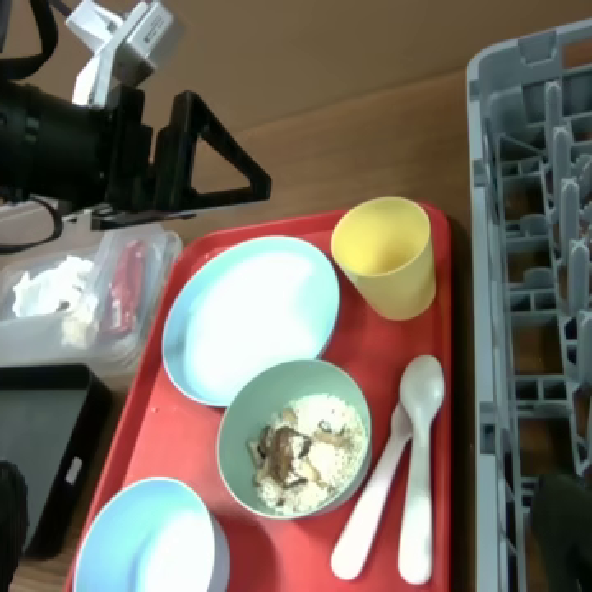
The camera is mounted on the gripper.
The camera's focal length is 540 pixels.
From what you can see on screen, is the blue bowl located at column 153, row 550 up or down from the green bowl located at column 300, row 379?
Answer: Down
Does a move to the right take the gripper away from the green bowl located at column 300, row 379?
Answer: Nope
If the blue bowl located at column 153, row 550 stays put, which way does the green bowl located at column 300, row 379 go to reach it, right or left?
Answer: Left
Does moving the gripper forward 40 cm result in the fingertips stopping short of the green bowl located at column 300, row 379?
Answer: Nope
